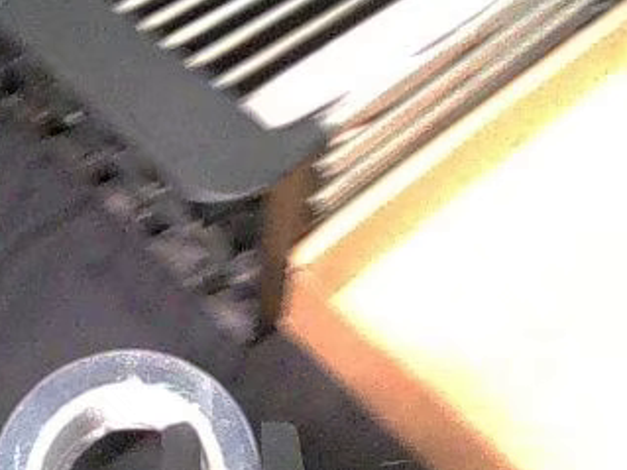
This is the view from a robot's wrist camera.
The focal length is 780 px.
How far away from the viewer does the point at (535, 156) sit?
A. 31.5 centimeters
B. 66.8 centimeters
A
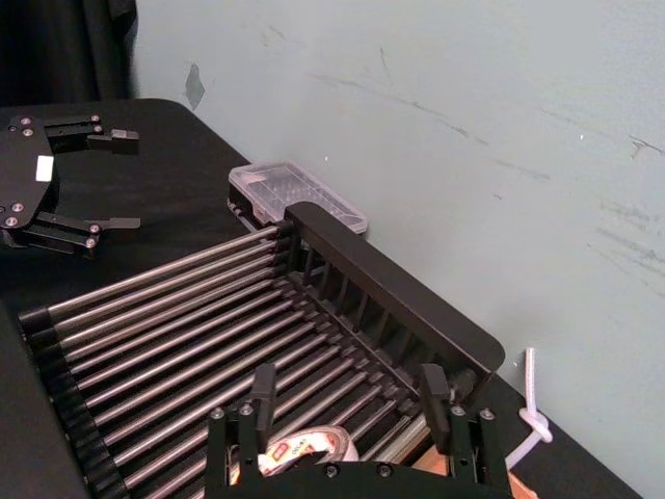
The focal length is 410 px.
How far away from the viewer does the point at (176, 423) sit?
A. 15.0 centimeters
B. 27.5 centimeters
B
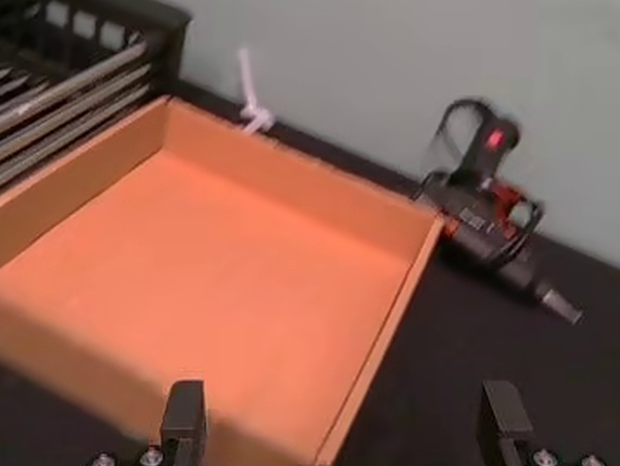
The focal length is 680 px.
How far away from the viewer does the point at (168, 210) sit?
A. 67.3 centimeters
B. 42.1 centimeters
B
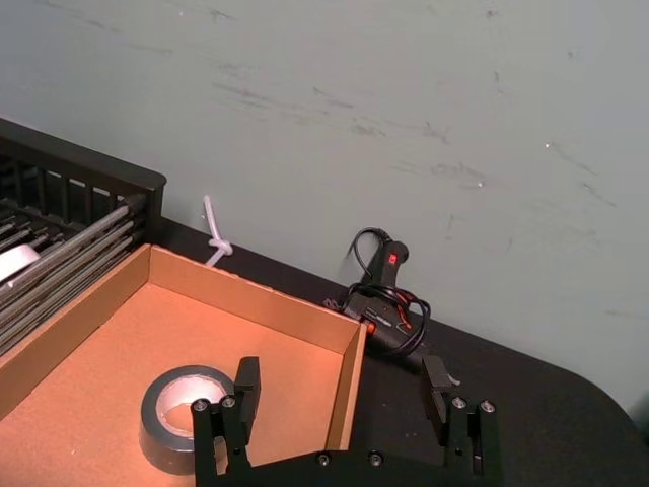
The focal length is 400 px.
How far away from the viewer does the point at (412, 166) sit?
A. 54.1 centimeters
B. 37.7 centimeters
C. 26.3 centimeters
B
